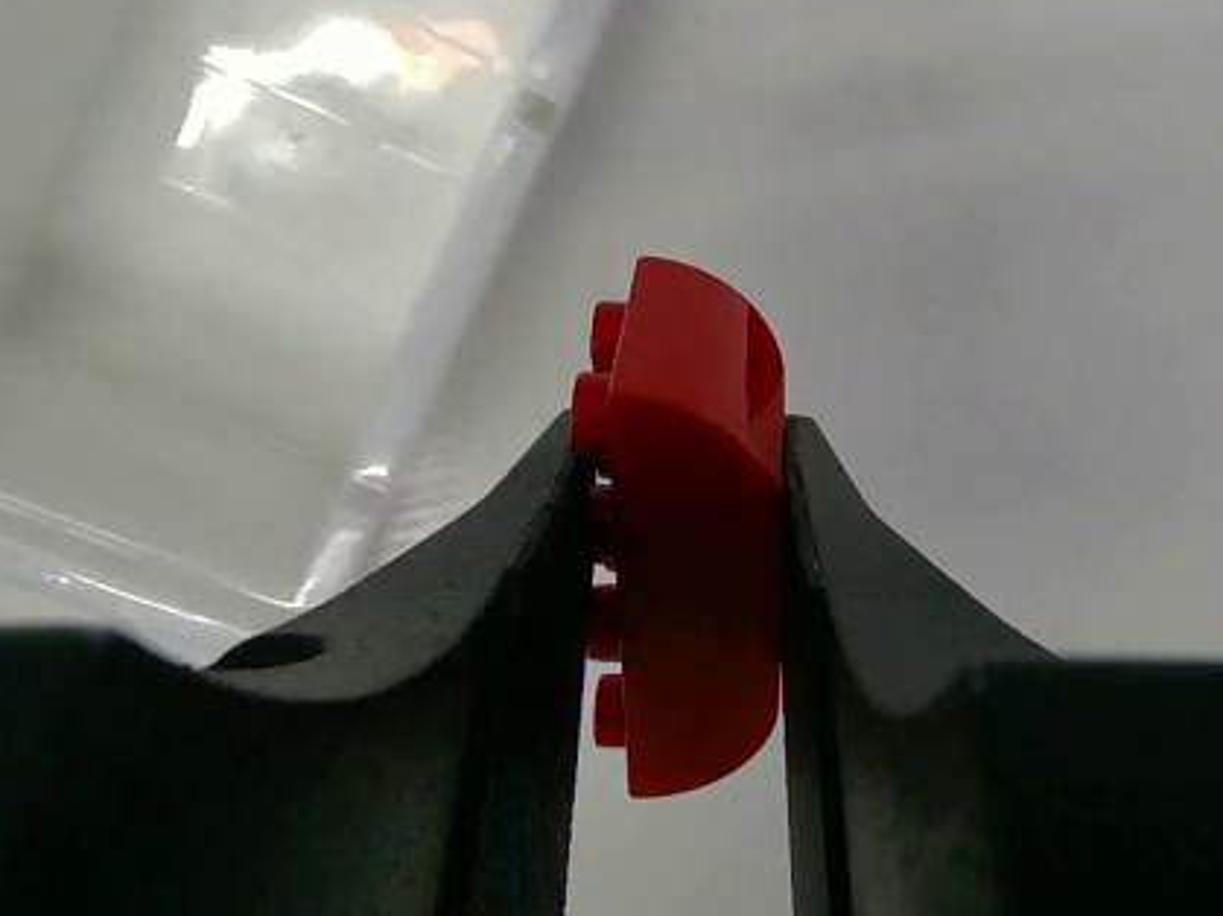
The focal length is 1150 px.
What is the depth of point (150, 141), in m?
0.292
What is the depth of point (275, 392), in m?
0.307
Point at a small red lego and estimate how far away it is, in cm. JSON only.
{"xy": [684, 523], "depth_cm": 12.4}
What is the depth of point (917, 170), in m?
0.323
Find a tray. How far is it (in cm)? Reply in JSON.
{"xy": [246, 231], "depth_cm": 29.9}
